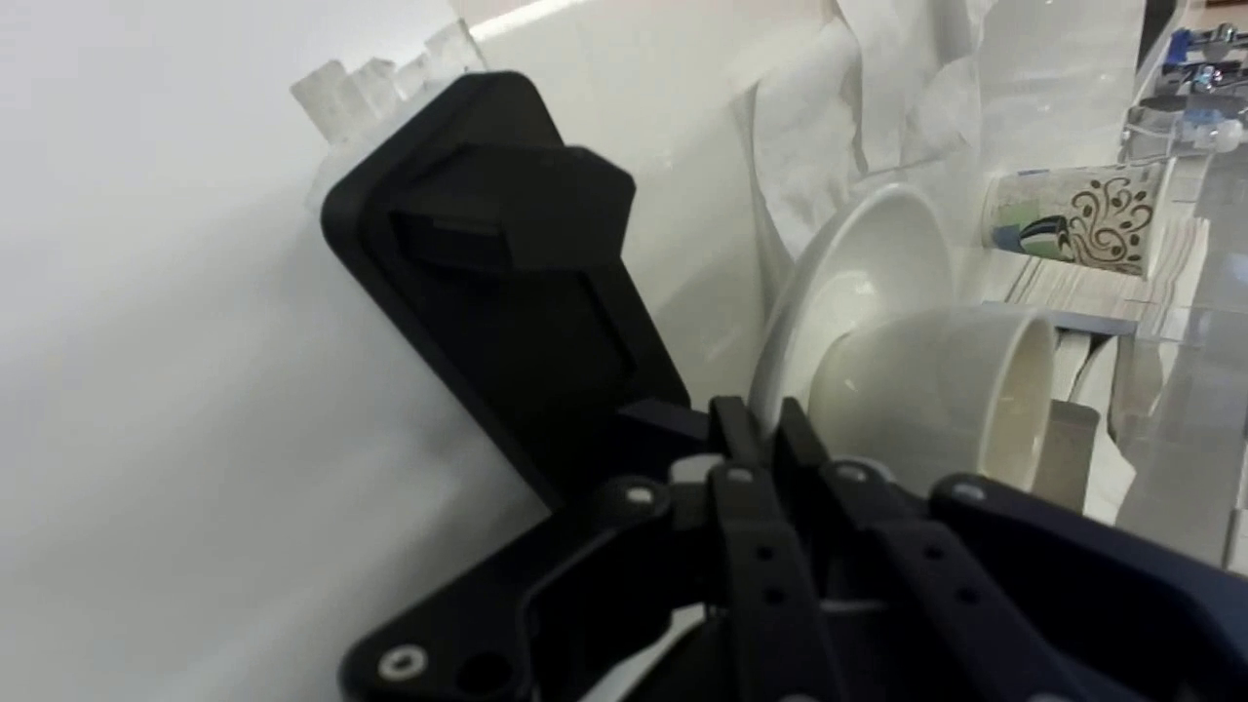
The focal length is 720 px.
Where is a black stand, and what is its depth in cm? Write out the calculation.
Position in the image: (517, 312)
Opposite edges: (427, 364), (635, 189)
Size in pixels = √((635 − 427)² + (364 − 189)²) = 272 px
True size ≈ 6.6 cm
Depth = focal length × true size ÷ size in pixels = 720 × 6.6 ÷ 272 = 17.5 cm
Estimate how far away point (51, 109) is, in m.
0.117
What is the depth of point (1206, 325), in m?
0.819
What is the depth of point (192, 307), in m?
0.139
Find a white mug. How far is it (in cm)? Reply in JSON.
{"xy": [902, 395], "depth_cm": 17.8}
